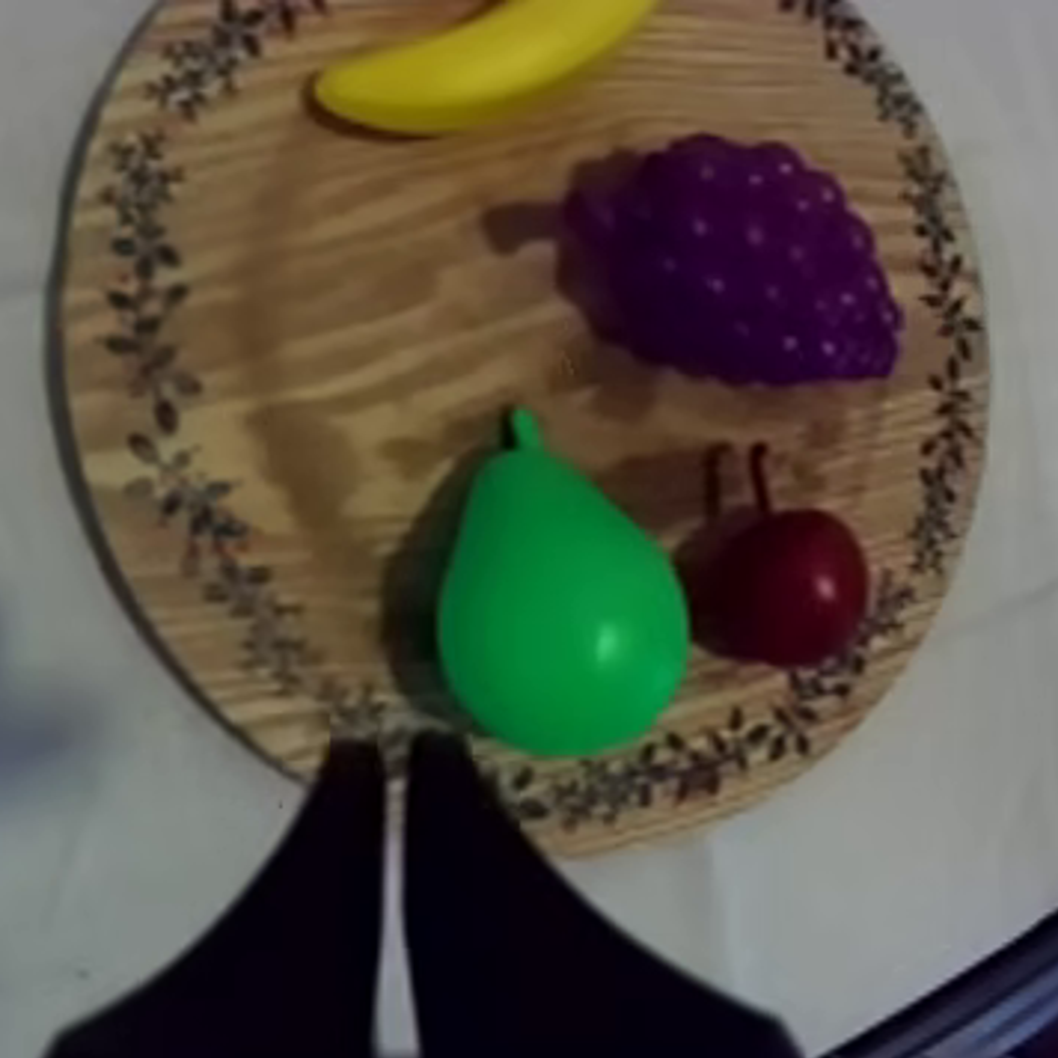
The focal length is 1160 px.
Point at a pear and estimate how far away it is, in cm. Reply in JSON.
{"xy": [560, 592], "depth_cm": 30.3}
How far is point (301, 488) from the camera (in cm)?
33.2
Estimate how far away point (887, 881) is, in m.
0.399
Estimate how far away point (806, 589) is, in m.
0.337
